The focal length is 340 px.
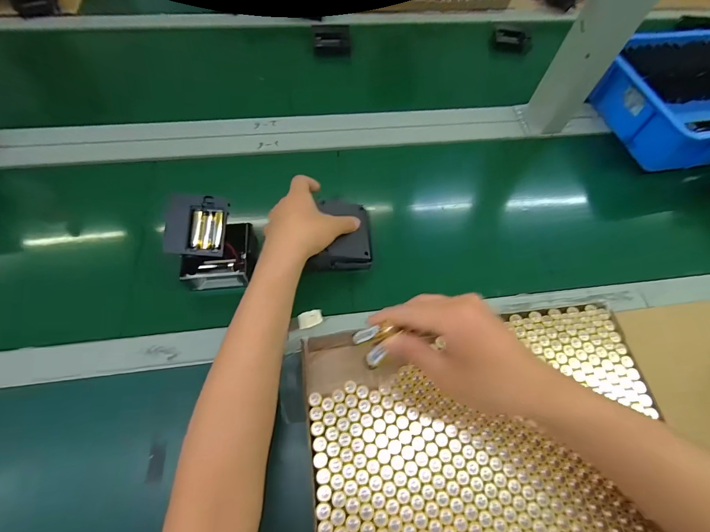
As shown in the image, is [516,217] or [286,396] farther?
[516,217]

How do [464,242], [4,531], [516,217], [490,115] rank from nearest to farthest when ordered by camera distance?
[4,531] < [490,115] < [516,217] < [464,242]

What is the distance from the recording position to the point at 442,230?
0.973 m

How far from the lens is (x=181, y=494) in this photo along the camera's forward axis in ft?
0.895

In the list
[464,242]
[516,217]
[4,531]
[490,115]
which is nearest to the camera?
[4,531]

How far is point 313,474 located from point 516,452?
0.675 ft

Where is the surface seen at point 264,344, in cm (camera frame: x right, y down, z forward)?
(-8.9, 7.7, 33.5)

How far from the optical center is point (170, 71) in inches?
49.63

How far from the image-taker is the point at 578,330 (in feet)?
1.338

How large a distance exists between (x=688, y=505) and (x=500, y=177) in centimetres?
69.2

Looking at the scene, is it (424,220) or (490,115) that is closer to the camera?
(490,115)

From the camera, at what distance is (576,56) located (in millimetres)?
533

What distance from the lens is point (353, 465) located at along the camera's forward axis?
337 millimetres

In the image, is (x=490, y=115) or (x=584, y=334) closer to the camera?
(x=584, y=334)

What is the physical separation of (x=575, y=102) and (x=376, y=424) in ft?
2.018

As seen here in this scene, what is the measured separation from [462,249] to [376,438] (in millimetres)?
710

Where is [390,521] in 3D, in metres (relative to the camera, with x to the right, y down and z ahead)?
(0.033, 0.238, 0.318)

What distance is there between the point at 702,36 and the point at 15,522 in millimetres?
1301

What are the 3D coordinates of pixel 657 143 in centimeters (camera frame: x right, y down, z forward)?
(50.2, -20.4, 56.8)

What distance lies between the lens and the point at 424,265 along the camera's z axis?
39.84 inches

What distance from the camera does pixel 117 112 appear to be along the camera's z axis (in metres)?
1.212

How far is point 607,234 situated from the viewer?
751mm

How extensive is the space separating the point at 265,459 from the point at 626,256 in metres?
0.815
